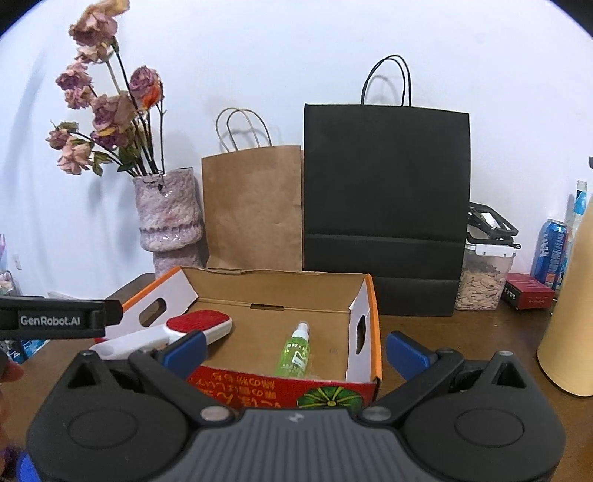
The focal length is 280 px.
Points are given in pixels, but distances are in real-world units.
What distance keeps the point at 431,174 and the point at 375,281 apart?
182 millimetres

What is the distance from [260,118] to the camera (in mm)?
462

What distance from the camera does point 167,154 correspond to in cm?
52.5

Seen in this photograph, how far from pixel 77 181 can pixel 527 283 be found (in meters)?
1.178

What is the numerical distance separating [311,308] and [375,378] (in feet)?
0.787

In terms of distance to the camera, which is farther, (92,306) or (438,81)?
(438,81)

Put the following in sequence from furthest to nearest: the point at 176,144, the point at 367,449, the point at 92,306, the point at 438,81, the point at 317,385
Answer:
the point at 176,144 → the point at 438,81 → the point at 317,385 → the point at 92,306 → the point at 367,449

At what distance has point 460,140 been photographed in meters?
0.312

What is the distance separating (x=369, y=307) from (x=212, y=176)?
0.371 metres

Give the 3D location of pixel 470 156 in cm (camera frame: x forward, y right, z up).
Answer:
(31.6, 24.7, 16.0)

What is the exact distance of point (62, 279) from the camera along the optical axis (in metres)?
0.789

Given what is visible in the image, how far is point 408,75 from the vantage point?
0.368 m

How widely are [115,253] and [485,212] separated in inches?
35.21

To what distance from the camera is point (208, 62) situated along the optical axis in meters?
0.430

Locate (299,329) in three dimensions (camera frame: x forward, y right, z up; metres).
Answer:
(0.356, 0.002, -0.081)

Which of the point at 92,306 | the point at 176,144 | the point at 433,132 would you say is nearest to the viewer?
the point at 92,306

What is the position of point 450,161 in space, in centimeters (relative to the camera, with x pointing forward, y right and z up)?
(32.8, 21.6, 15.1)

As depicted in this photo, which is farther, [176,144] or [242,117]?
[176,144]

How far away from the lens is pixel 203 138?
19.61 inches

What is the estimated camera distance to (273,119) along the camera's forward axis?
460 mm

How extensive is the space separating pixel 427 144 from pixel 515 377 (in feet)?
1.175

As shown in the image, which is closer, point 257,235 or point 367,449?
point 367,449

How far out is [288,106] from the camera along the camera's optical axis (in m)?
0.446
